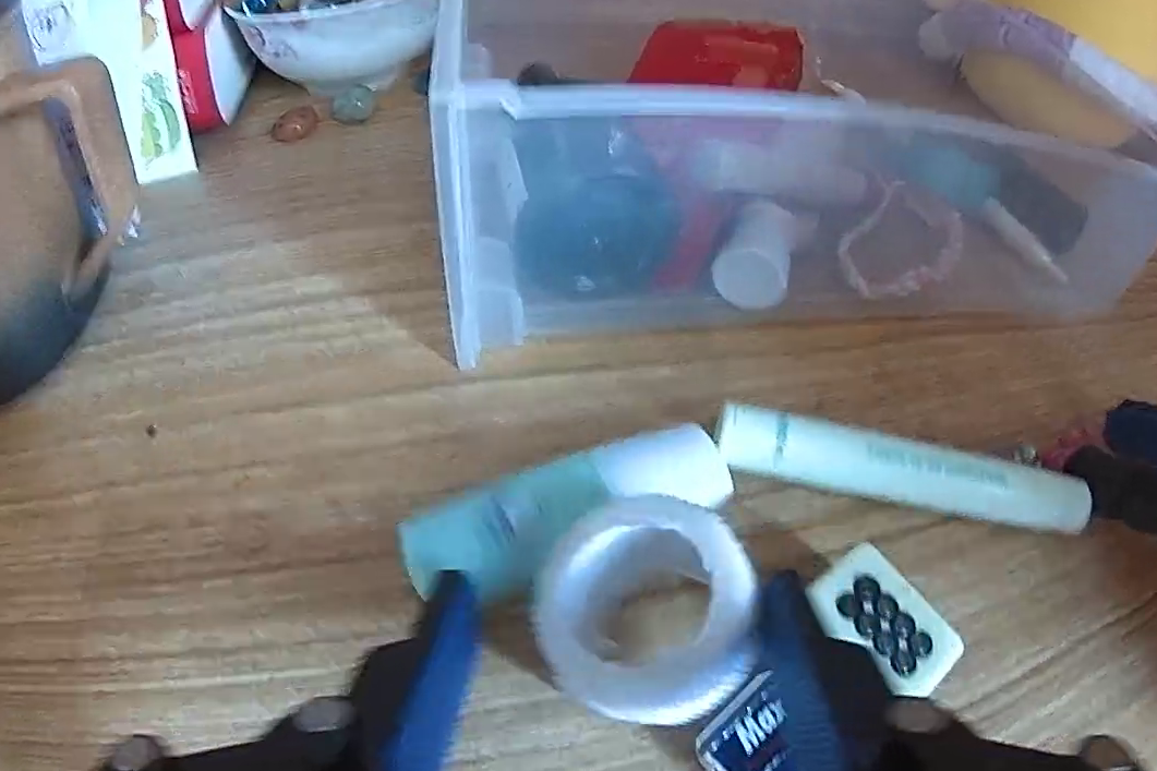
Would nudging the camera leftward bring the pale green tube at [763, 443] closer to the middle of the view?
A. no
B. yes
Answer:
A
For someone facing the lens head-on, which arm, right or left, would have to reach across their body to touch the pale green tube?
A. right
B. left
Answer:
A
